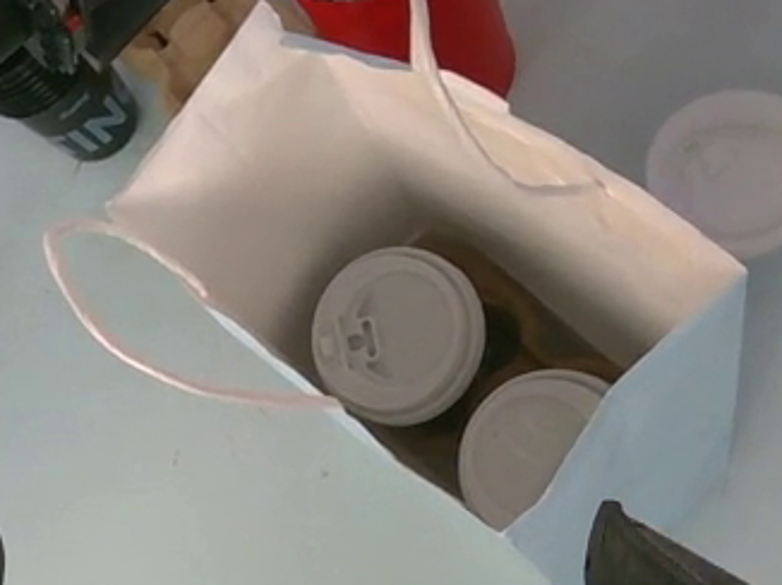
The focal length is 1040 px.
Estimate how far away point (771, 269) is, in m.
0.578
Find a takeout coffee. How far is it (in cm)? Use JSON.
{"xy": [394, 336], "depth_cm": 52.4}
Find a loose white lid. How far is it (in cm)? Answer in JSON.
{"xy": [737, 171], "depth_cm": 57.7}
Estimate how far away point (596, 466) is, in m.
0.354
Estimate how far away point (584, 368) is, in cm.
55.2
